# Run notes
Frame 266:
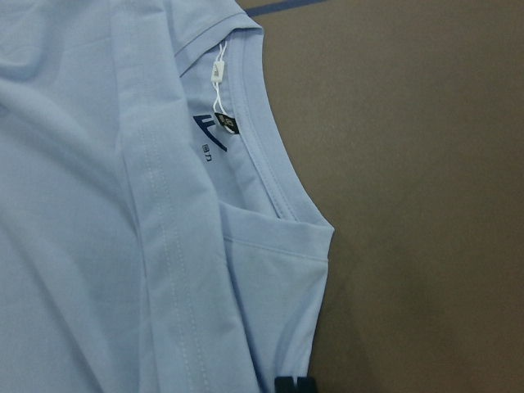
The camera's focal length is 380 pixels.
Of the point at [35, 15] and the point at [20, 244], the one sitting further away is the point at [35, 15].
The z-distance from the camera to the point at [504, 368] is eighteen centimetres.
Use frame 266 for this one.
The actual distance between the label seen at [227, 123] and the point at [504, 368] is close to twenty centimetres.
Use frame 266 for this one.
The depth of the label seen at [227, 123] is twenty-five centimetres.
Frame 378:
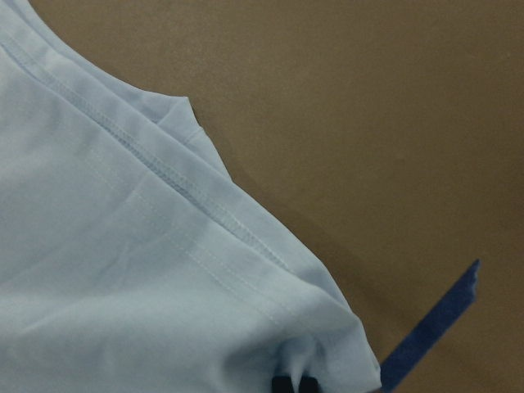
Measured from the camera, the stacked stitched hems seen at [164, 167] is nineteen centimetres away.
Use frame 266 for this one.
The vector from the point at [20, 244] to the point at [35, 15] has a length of twenty-one centimetres.
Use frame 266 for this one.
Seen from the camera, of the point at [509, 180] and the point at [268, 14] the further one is the point at [268, 14].
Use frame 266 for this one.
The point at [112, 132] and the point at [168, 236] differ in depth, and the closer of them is the point at [168, 236].
